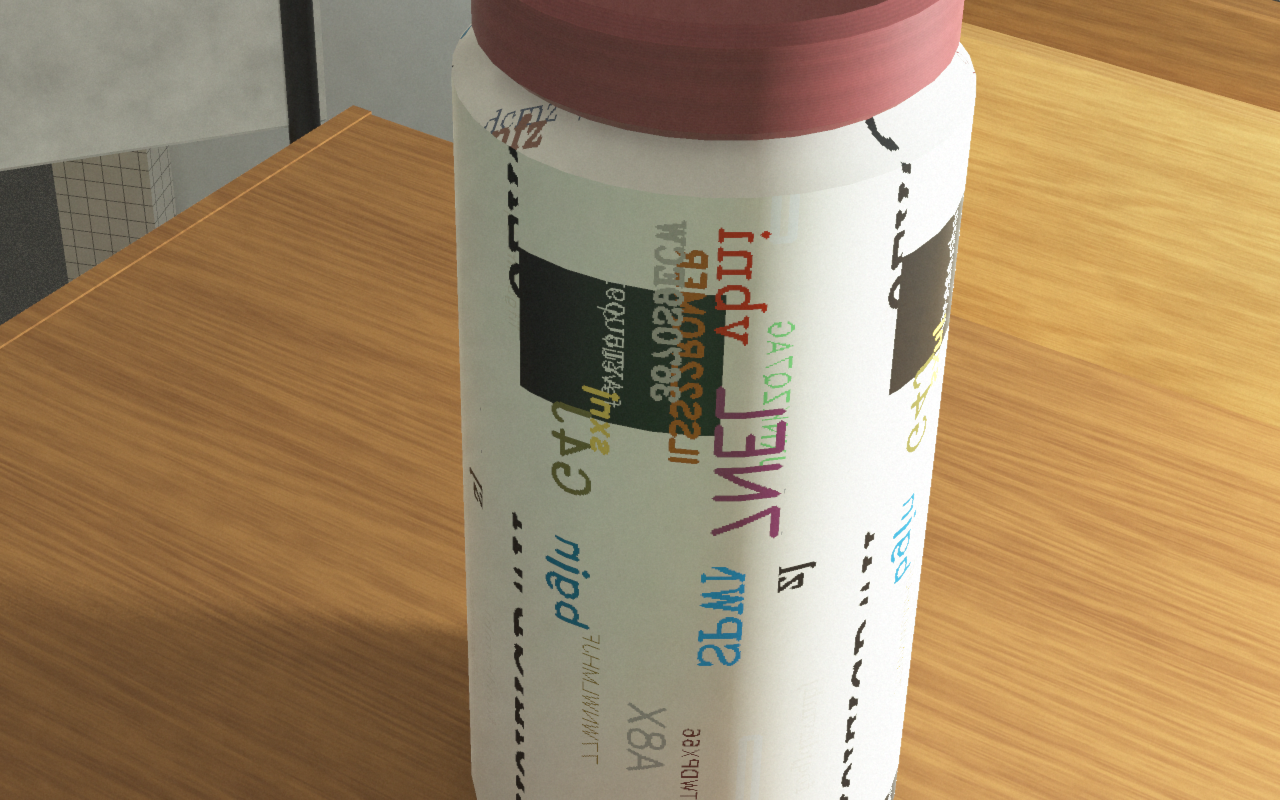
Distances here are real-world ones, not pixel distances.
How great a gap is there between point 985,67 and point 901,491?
14.85 inches

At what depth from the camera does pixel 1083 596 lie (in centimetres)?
41.7

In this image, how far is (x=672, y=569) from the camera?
1.007 feet

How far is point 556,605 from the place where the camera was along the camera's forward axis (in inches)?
12.53

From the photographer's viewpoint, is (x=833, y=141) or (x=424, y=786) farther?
(x=424, y=786)

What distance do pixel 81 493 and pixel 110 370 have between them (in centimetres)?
4.0

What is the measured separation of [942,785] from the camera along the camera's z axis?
377 mm

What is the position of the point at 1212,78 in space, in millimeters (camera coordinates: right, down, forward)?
(157, -88, 643)

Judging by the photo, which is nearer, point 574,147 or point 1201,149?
point 574,147

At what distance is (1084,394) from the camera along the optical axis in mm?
468

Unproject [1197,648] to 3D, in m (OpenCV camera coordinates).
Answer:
(0.096, 0.043, 0.406)

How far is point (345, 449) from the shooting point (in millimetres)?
448

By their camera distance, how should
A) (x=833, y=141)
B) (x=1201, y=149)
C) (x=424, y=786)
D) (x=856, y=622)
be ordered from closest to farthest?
(x=833, y=141)
(x=856, y=622)
(x=424, y=786)
(x=1201, y=149)

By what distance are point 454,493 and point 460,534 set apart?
0.48 inches

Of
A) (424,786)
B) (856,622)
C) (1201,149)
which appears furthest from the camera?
(1201,149)

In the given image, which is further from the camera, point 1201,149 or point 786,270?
point 1201,149

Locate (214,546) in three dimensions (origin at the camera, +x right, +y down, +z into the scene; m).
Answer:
(-0.077, 0.026, 0.423)

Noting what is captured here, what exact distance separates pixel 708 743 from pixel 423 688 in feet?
0.271

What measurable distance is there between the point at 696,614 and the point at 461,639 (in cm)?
10.1

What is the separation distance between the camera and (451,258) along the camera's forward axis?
50.5 centimetres

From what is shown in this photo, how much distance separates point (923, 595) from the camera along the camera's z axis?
0.416 m

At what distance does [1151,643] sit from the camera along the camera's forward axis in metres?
0.407

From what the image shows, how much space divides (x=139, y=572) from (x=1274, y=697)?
198mm
